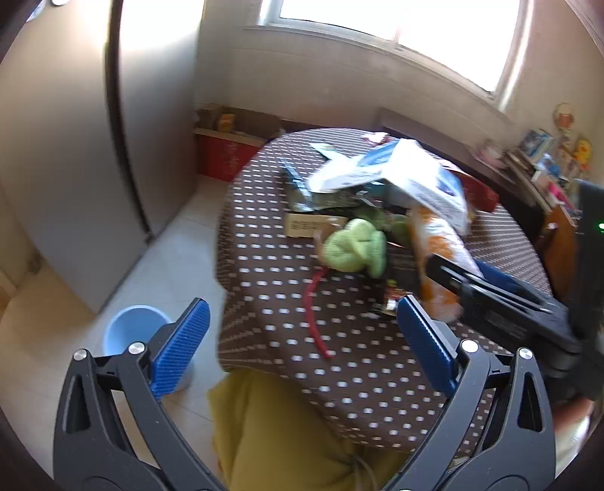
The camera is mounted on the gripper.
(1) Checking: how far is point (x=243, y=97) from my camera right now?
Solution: Around 1.196 metres
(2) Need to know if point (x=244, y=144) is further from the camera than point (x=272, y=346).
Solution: Yes
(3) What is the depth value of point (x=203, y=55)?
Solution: Around 1.015 metres
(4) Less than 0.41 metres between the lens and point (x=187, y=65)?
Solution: No
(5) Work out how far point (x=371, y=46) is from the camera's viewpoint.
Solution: Around 0.847 metres
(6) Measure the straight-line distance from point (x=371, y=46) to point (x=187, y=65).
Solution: Around 0.874 metres
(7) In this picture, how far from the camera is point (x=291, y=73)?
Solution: Around 1.049 metres
